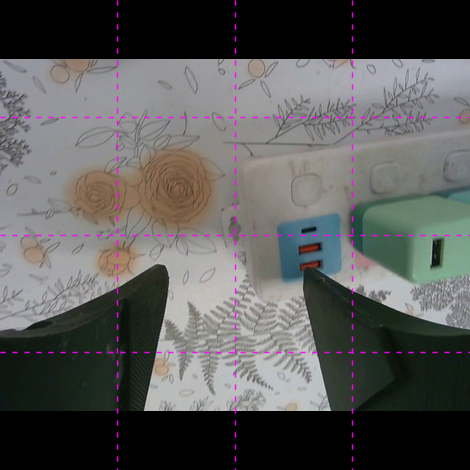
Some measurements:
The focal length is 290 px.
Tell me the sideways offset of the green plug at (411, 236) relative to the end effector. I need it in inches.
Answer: Right by 2.7 inches.
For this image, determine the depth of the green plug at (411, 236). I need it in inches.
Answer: 4.3 inches.
